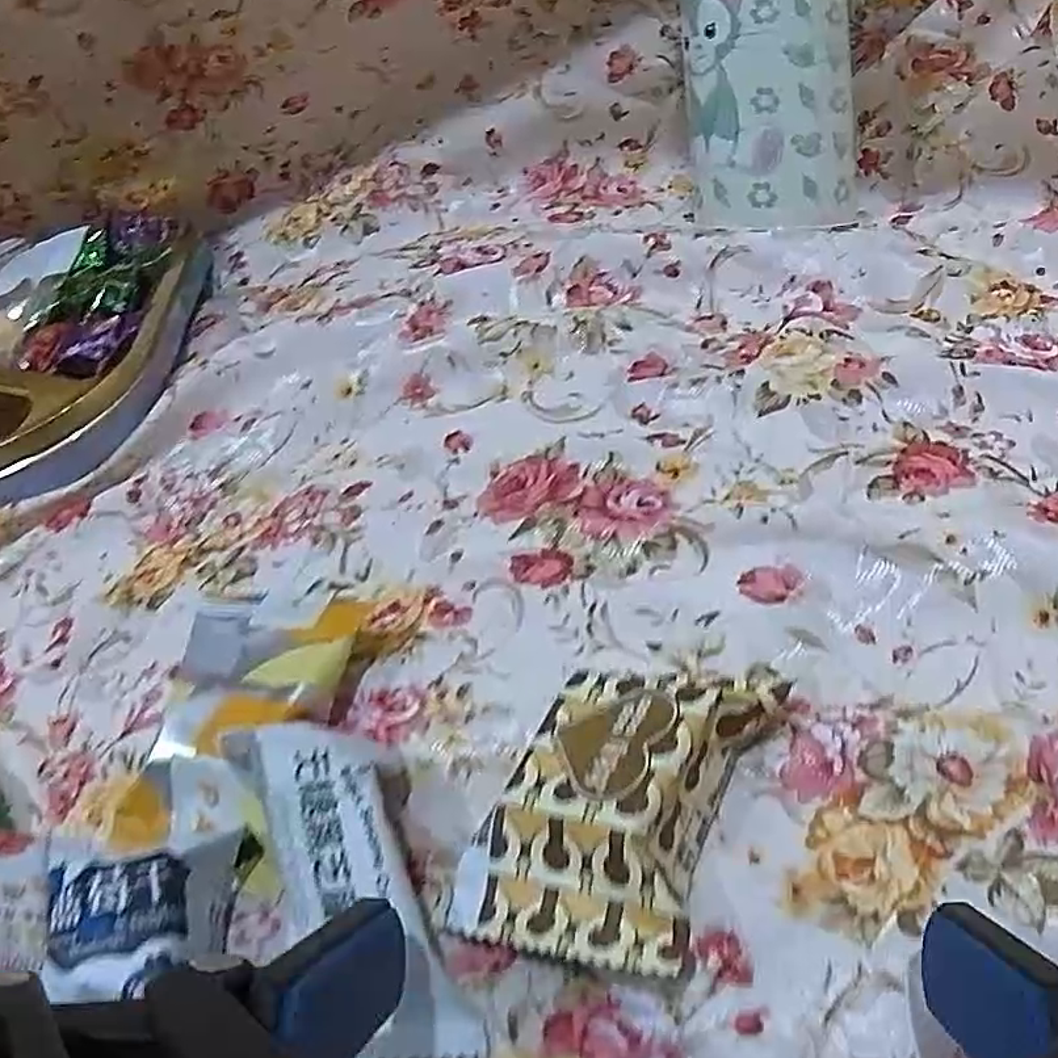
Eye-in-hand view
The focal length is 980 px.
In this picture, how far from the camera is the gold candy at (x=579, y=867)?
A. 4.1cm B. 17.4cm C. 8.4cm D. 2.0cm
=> B.
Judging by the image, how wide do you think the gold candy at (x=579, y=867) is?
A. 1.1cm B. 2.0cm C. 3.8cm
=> C.
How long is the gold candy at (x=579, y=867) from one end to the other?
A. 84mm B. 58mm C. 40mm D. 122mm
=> B.
